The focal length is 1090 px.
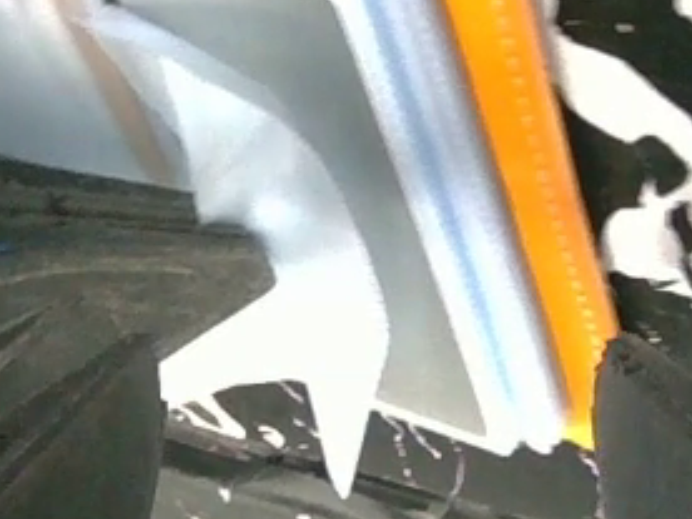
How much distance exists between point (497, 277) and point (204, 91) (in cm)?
5.4

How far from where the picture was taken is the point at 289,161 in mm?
171

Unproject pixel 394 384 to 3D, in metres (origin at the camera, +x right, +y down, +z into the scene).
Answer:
(0.009, 0.022, 0.190)

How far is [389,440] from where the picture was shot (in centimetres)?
23.6

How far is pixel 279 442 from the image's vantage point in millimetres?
264

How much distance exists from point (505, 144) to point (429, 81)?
15 mm

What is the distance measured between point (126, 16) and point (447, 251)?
6.5 centimetres

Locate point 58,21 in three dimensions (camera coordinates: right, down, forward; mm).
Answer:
(-48, -40, 184)

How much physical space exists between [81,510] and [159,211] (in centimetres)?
7.4

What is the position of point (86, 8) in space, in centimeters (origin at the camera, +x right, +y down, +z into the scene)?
(-4.3, -4.2, 18.0)

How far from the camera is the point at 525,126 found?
15.0 centimetres

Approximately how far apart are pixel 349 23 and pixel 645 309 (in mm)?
65

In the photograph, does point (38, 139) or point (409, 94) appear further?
point (38, 139)

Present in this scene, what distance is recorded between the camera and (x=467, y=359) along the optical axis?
17.6 cm

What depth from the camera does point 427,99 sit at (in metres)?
0.150

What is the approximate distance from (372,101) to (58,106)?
0.067m

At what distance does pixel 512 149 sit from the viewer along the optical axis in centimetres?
15.3

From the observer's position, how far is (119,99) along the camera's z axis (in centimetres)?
18.6

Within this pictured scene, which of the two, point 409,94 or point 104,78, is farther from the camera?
point 104,78

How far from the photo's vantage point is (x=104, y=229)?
0.551ft
